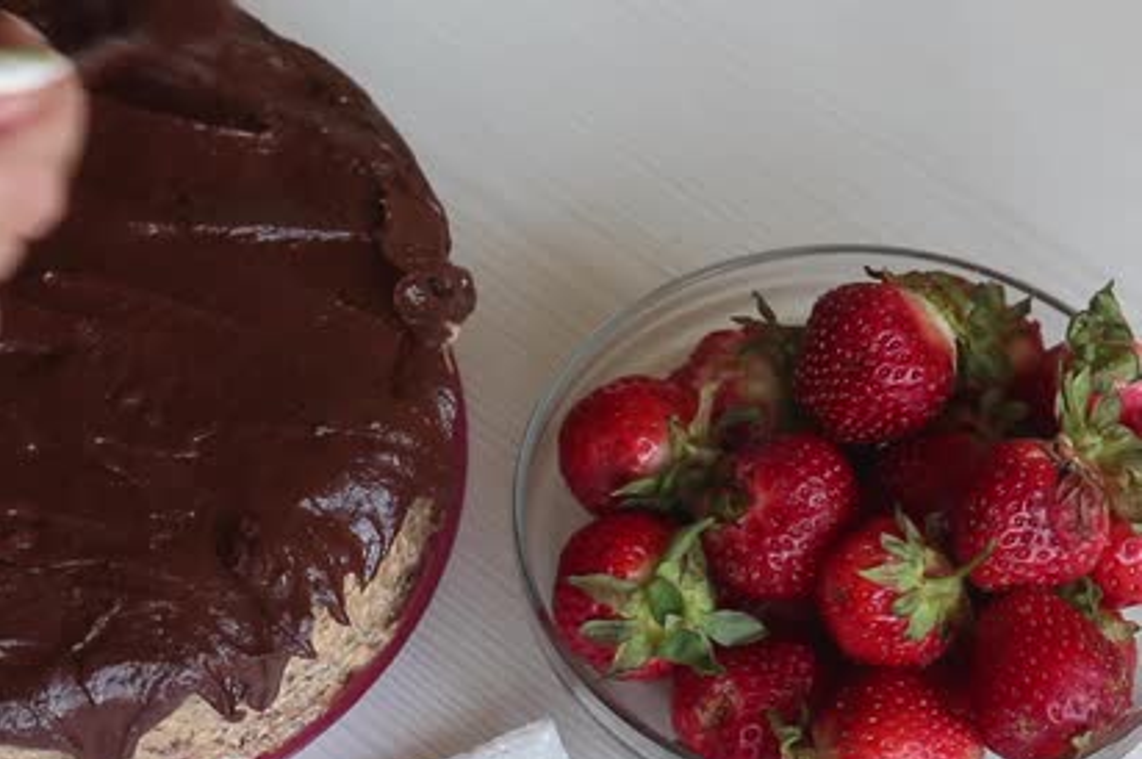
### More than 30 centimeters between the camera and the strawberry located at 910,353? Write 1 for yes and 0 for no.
1

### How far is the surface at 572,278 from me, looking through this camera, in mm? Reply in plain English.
Looking through the camera, the surface at 572,278 is about 711 millimeters away.

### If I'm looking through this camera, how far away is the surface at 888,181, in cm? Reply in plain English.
Relative to the camera, the surface at 888,181 sits at a depth of 72 centimeters.

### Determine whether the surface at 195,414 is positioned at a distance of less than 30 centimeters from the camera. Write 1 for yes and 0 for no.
0

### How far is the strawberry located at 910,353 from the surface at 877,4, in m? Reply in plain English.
The distance from the strawberry located at 910,353 to the surface at 877,4 is 0.16 meters.

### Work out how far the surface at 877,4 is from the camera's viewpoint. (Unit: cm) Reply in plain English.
Seen from the camera, the surface at 877,4 lies at a depth of 75 centimeters.

